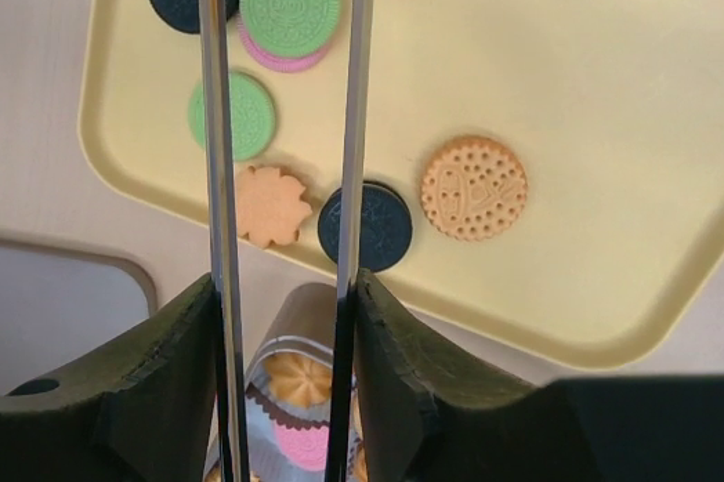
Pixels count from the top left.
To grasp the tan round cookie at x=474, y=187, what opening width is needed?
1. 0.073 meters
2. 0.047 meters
2.

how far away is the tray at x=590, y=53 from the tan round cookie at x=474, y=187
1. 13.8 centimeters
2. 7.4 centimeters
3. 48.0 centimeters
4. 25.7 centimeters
2.

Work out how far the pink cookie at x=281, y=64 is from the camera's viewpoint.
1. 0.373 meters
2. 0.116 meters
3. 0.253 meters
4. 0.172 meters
3.

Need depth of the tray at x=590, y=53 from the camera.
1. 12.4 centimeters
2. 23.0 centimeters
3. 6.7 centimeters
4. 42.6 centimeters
2.

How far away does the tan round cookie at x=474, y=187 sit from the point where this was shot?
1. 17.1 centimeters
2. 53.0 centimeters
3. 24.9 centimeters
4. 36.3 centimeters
3.

